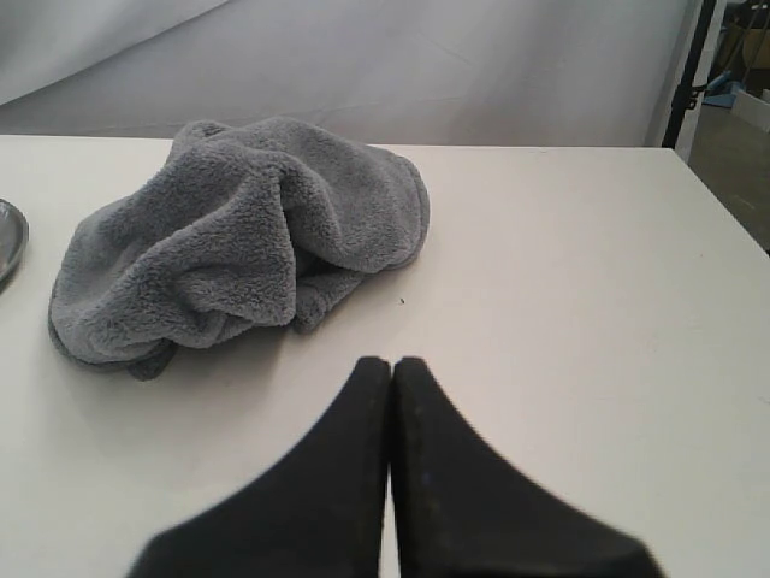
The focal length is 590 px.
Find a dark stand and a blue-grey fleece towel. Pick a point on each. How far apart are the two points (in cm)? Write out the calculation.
Dark stand: at (692, 72), depth ≈ 108.8 cm
Blue-grey fleece towel: at (241, 236), depth ≈ 32.4 cm
Difference across the image ≈ 72.0 cm
Depth difference = 108.8 − 32.4 = 76.4 cm
Straight-line distance = √(difference across the image² + depth difference²) = √(72.0² + 76.4²) = 105.0 cm
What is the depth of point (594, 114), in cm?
123.0
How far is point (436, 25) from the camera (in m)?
1.113
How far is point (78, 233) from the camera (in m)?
0.418
